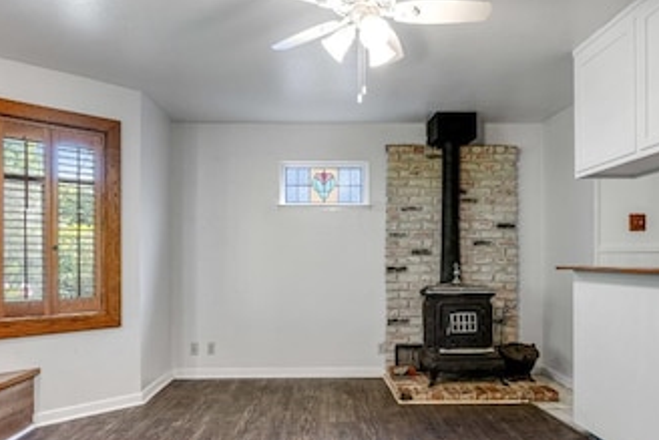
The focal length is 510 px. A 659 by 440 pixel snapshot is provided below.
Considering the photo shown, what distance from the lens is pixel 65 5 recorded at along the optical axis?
2840mm

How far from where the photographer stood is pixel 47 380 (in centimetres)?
359

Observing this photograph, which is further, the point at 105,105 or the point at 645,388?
the point at 105,105

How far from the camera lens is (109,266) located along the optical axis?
397 cm

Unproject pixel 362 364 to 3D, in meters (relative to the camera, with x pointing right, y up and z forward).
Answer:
(0.32, -1.45, 5.00)

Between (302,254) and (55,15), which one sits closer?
(55,15)

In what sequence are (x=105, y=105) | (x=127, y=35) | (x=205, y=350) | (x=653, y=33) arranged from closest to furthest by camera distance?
(x=653, y=33)
(x=127, y=35)
(x=105, y=105)
(x=205, y=350)

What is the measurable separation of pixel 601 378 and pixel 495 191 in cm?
241

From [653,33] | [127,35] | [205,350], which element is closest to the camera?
[653,33]

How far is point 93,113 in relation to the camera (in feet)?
13.1

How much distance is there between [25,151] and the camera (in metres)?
3.64

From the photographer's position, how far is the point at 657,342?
2.60m

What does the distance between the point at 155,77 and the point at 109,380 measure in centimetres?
234

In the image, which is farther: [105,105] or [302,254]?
[302,254]

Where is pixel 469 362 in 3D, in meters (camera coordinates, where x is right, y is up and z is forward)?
(1.21, -1.26, 4.40)

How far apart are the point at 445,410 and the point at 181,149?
344cm

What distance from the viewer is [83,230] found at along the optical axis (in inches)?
152

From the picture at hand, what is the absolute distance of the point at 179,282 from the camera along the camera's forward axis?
16.5ft

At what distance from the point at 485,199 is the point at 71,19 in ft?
12.4

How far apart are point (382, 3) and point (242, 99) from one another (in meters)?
2.34

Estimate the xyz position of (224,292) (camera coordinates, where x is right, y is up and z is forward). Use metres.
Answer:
(-1.04, -0.73, 5.04)

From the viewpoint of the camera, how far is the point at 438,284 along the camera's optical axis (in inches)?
194

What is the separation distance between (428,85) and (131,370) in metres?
3.26
